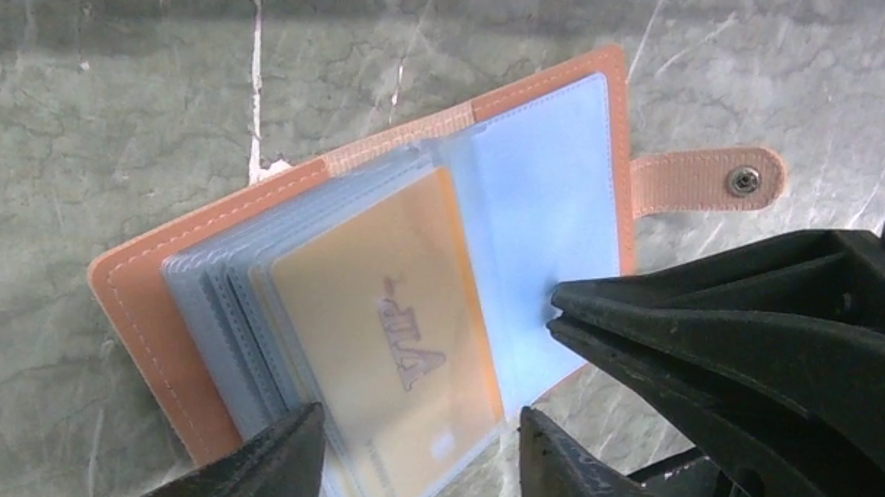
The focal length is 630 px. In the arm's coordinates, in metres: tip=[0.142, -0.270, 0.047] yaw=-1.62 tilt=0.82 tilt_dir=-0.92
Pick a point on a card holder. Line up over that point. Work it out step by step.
Card holder: at (155, 334)
Where the gripper would land: (381, 394)
Offset right in the image ~ -0.047 m
Offset up in the image ~ 0.023 m
Image right, in the arm's axes = (cos(yaw), sin(yaw)) = (cos(-1.62), sin(-1.62)) = (-0.049, -0.999)
Image up, in the arm's axes = (-sin(yaw), cos(yaw)) = (0.999, -0.049)
Move = offset right * image right + offset up * image up = -0.047 * (-0.049, -0.999) + 0.023 * (0.999, -0.049) = (0.025, 0.046) m
New position = tip + move = (0.142, -0.270) + (0.025, 0.046) = (0.167, -0.224) m
Distance to move = sqrt(0.025**2 + 0.046**2) = 0.052 m
Lined up already (within 0.02 m)? 0.052 >= 0.02, so no
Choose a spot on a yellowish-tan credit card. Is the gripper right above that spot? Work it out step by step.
Yellowish-tan credit card: at (391, 334)
Where the gripper would land: (381, 394)
Offset right in the image ~ 0.004 m
Offset up in the image ~ 0.015 m
Image right, in the arm's axes = (cos(yaw), sin(yaw)) = (cos(-1.62), sin(-1.62)) = (-0.049, -0.999)
Image up, in the arm's axes = (-sin(yaw), cos(yaw)) = (0.999, -0.049)
Move = offset right * image right + offset up * image up = 0.004 * (-0.049, -0.999) + 0.015 * (0.999, -0.049) = (0.015, -0.005) m
New position = tip + move = (0.142, -0.270) + (0.015, -0.005) = (0.157, -0.275) m
Distance to move = sqrt(0.015**2 + (-0.005)**2) = 0.016 m
Lined up (within 0.02 m)? 0.016 < 0.02, so yes
